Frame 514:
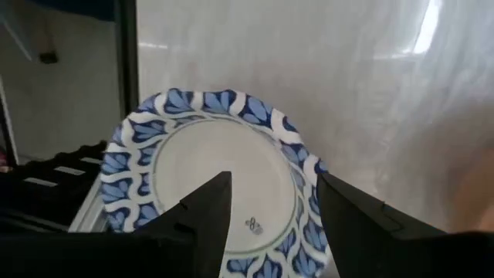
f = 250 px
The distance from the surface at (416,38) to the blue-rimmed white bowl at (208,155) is 15.9 centimeters.
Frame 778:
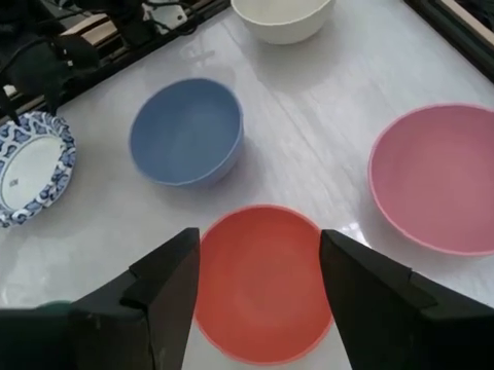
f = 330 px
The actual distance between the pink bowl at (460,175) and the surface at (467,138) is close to 3.9 centimeters.
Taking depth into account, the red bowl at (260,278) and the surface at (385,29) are 39.7 centimeters apart.
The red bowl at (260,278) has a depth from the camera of 37.5 centimeters.
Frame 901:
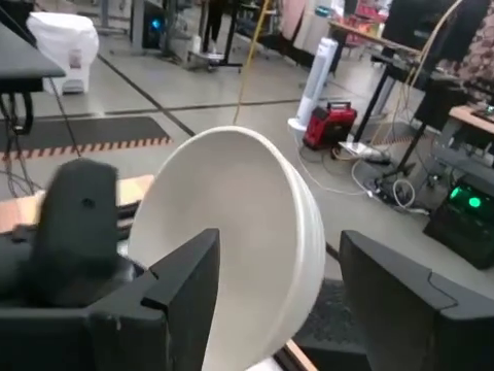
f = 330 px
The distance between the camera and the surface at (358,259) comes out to 8.9 centimeters.
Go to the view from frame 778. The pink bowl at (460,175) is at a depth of 35.9 centimeters.
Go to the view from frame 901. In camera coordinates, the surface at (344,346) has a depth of 87.4 centimeters.
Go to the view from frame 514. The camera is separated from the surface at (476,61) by 15.0 centimeters.
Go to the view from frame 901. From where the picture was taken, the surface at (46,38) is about 248.1 centimeters away.
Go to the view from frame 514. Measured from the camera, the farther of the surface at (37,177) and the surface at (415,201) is the surface at (37,177).
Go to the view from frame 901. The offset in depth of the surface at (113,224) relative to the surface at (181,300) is 11.4 centimeters.
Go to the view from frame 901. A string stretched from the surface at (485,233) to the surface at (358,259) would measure 232.2 centimeters.
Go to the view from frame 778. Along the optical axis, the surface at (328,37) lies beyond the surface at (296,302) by 15.2 centimeters.
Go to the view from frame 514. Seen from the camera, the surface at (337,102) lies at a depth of 17.3 centimeters.
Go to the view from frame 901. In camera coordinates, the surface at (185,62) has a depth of 418.2 centimeters.
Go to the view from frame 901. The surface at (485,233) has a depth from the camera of 193.7 centimeters.
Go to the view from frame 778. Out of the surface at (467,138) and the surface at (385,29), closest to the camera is the surface at (467,138).
